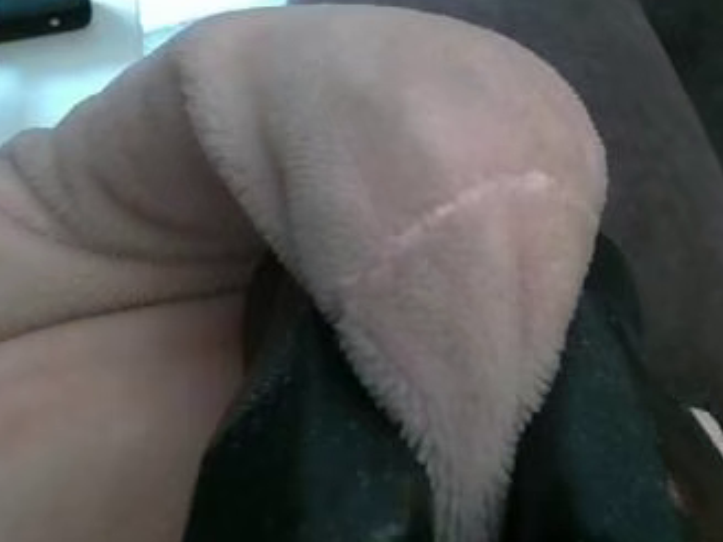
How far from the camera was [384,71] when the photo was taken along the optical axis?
7.0 centimetres

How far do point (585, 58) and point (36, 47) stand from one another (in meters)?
0.552

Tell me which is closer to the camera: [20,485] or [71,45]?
[20,485]

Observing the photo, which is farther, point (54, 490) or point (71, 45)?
point (71, 45)

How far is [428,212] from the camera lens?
6.1cm

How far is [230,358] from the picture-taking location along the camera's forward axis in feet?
0.342

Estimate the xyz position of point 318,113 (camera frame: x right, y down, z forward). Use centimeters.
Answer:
(-0.3, -1.2, 6.9)

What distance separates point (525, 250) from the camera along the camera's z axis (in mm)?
63

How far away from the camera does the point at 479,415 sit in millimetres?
59

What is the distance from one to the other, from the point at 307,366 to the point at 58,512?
0.164ft

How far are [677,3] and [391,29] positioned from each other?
31.41 inches

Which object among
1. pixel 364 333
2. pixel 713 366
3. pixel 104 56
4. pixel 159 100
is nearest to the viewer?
pixel 364 333

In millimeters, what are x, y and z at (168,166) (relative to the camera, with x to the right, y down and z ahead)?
(-20, -11, 93)

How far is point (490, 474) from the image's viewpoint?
0.196 feet

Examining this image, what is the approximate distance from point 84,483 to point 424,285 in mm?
56

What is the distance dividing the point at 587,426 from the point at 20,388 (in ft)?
0.225

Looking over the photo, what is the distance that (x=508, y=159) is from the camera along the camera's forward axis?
0.065 metres

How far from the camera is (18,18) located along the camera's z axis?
811 millimetres

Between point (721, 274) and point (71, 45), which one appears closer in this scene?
point (721, 274)

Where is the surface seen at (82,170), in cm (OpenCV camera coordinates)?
(-3.2, -1.2, 10.2)

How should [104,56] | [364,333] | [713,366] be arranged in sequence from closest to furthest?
[364,333]
[713,366]
[104,56]

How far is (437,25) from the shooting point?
0.262ft
